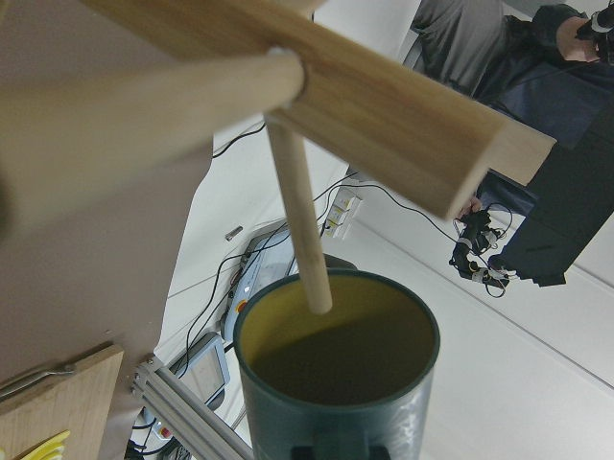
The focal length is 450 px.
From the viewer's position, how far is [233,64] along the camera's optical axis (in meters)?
0.082

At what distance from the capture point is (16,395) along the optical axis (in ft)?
1.496

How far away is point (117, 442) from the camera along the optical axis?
70.7cm

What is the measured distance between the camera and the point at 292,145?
0.117 m

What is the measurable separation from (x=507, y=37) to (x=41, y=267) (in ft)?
4.308

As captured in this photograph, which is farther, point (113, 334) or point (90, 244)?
point (113, 334)

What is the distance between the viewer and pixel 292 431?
13.3 centimetres

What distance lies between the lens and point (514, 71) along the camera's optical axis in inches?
48.96

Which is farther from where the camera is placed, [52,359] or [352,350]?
[52,359]

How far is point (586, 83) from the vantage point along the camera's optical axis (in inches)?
46.49

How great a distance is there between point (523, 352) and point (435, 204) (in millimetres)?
2459

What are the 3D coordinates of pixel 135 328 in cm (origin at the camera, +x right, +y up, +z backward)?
(-22.2, -12.3, -57.6)

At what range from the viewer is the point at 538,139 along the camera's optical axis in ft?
2.775

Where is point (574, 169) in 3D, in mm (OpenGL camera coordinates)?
(491, 117, -820)

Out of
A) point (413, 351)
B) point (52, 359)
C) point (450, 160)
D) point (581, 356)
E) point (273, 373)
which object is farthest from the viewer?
point (581, 356)

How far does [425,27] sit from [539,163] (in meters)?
0.517

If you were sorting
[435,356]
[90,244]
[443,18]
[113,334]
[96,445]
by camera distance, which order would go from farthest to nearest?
[443,18], [96,445], [113,334], [90,244], [435,356]

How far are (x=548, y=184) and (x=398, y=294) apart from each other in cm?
80.6

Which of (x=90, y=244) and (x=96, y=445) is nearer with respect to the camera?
(x=90, y=244)

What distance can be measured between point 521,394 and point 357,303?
247.6 centimetres

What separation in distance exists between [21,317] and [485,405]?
2.463 metres

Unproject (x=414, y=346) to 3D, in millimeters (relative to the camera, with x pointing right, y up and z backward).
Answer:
(40, -42, -165)

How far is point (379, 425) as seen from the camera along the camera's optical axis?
12.9cm
